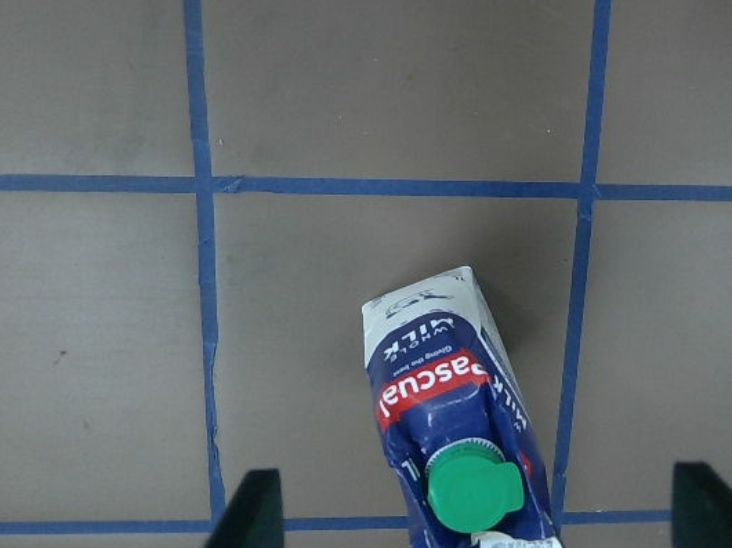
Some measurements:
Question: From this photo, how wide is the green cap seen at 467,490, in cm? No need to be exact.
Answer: 3 cm

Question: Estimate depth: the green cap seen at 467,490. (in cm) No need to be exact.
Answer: 23 cm

